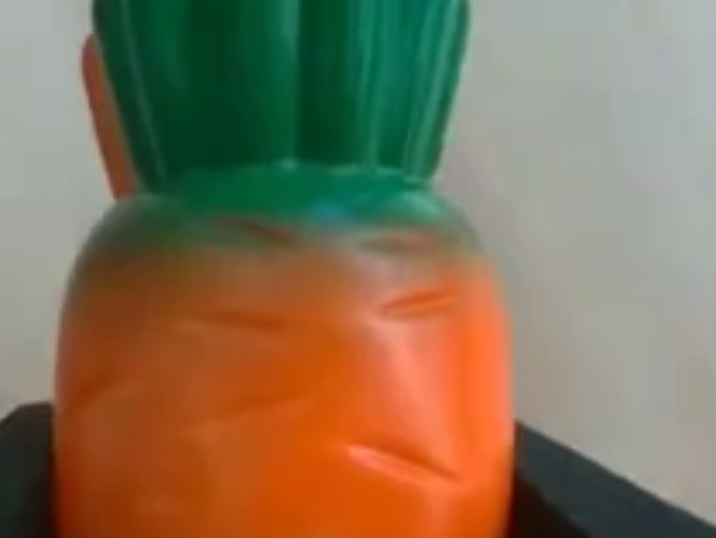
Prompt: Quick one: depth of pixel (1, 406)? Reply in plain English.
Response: I'd estimate 148 millimetres.

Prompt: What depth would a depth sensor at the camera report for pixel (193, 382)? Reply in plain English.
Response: Close to 79 millimetres.

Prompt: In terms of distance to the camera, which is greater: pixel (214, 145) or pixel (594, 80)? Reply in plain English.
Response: Pixel (594, 80).

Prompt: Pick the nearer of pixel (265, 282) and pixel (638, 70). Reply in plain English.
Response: Pixel (265, 282), I think.

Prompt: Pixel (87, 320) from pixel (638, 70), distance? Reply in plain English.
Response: About 95 millimetres.

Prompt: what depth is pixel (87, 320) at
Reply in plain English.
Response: 82 millimetres or so.

